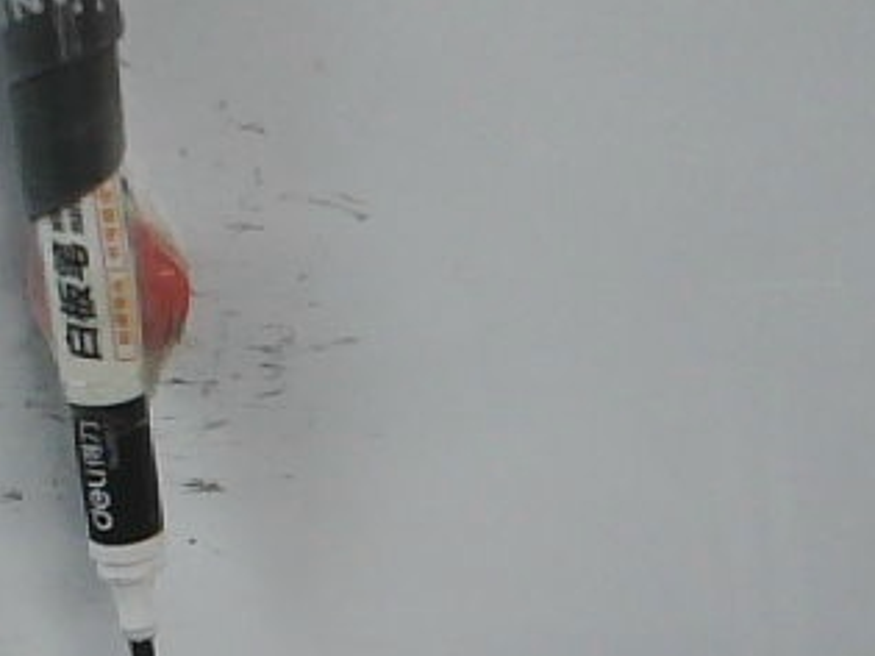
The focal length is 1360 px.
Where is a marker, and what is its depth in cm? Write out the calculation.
Pixel: (106, 273)
Endpoints: (35, 302), (183, 268)
Apparent span = sqrt((183 - 35)**2 + (302 - 268)**2) = 152 px
True span ~ 2.8 cm
Depth = focal length * true span / apparent span = 1360 * 2.8 / 152 = 25.1 cm
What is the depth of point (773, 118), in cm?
25.4
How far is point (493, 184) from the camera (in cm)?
25.7
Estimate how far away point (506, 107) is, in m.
0.25
